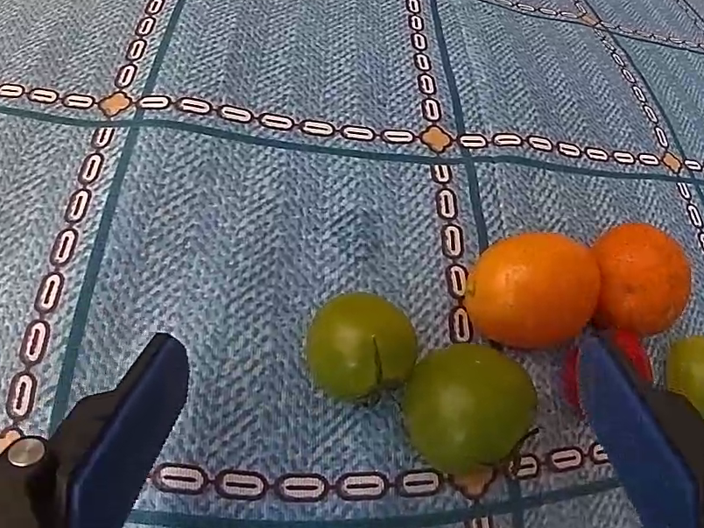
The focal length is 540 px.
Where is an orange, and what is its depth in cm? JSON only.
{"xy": [532, 291], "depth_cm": 15.0}
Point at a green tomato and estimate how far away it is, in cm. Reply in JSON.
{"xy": [702, 369], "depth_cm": 15.0}
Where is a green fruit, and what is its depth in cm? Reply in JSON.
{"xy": [469, 401], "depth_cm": 12.4}
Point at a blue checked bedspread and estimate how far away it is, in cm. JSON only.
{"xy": [89, 116], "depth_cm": 18.4}
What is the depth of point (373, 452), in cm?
13.7
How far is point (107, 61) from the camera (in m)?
0.204
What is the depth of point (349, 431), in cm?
14.0
